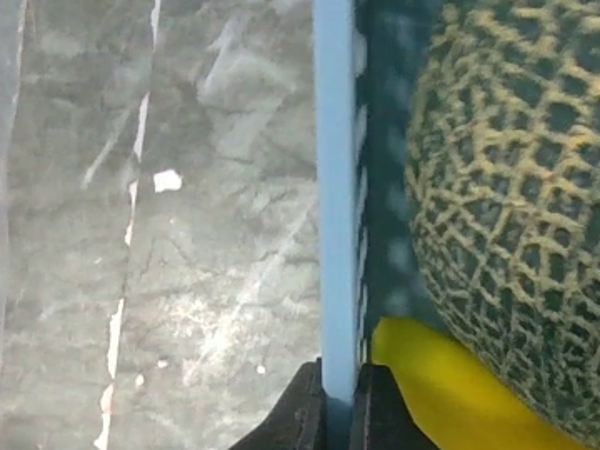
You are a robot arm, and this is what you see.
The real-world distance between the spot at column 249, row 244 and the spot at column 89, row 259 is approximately 5 cm.
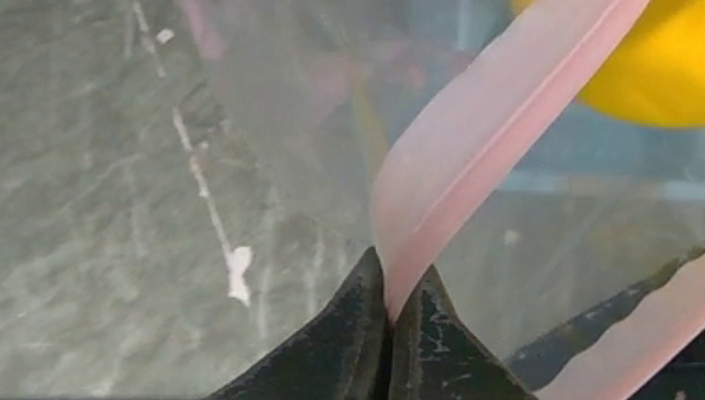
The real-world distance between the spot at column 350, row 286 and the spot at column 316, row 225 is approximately 35 cm.
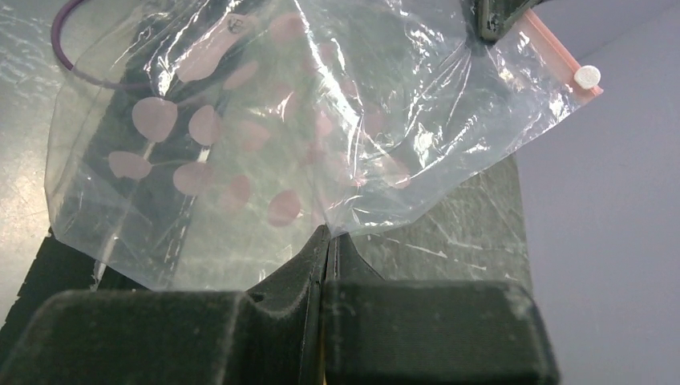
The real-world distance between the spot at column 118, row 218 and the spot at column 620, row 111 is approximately 91 cm.
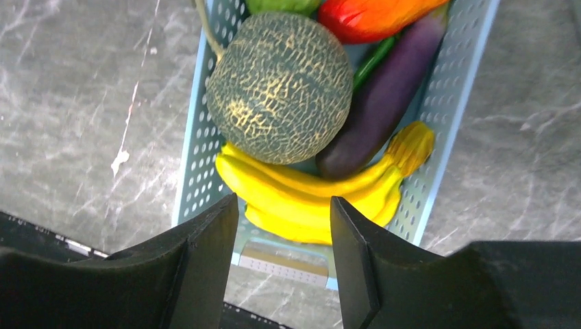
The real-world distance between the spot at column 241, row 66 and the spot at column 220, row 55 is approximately 4 cm.
